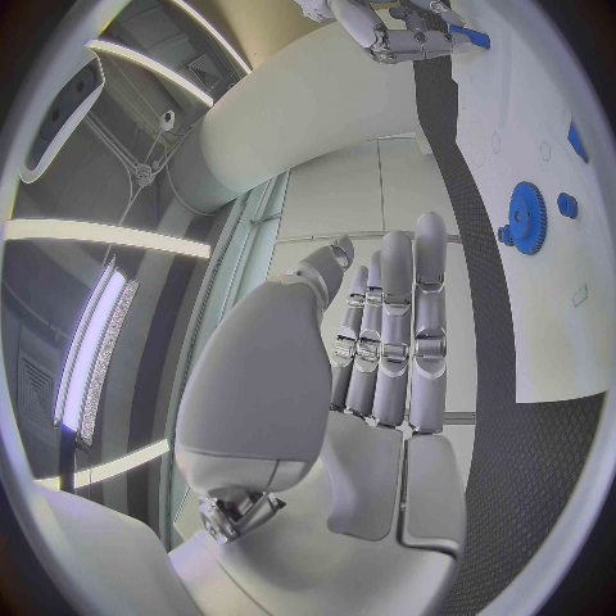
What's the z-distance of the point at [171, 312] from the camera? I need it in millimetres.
Somewhere near 1442 millimetres.

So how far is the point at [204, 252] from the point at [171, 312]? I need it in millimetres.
Around 724 millimetres.

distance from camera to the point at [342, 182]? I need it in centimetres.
127.3 centimetres, roughly.

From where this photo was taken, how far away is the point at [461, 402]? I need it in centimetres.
Maybe 67.7 centimetres.

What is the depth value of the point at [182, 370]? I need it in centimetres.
It's about 137.3 centimetres away.

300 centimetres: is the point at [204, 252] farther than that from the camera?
nope

